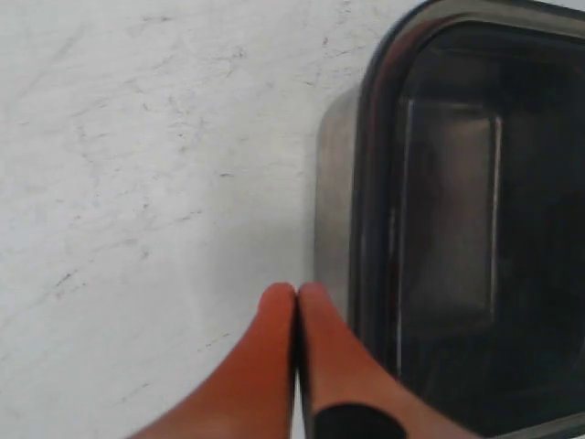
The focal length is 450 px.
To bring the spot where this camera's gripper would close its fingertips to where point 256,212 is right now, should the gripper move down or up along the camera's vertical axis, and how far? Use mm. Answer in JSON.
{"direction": "up", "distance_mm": 26}

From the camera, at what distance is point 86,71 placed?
0.561ft

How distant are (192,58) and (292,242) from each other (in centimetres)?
8.9

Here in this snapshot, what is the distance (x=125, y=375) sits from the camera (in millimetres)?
180

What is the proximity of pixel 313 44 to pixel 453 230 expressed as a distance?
4.59 inches

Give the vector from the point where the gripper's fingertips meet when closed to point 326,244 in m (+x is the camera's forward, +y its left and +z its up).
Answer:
(0.073, -0.013, 0.012)

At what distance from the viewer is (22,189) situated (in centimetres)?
16.5

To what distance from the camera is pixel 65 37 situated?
0.17 meters

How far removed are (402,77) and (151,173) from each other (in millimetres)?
103

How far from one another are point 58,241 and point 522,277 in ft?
0.71

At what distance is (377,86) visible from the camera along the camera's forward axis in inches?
5.48

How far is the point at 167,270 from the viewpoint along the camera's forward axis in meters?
0.18

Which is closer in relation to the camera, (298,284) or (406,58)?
(406,58)

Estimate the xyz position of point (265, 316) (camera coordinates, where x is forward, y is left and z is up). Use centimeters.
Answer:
(9.6, 0.6, -2.5)

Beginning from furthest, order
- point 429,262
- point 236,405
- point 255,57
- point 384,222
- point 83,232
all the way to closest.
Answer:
point 429,262 > point 255,57 > point 83,232 > point 384,222 > point 236,405

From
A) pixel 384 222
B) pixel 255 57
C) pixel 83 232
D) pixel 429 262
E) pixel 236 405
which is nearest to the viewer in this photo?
pixel 236 405

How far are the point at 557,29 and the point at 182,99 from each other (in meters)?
0.14

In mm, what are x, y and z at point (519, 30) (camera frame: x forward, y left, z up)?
(160, -80, 59)

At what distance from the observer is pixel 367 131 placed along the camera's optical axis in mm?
139

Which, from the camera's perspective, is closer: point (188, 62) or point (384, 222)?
point (384, 222)

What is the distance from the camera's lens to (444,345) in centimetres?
23.0

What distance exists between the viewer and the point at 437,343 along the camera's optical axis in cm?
22.9

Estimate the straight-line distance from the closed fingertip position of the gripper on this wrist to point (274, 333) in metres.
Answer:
0.03

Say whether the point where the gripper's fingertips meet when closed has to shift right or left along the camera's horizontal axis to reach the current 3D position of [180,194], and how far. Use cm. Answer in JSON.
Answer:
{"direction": "left", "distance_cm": 4.7}

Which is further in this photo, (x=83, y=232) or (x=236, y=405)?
(x=83, y=232)

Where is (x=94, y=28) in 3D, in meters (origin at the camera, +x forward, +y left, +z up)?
(0.172, 0.074, 0.064)

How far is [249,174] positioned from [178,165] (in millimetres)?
30
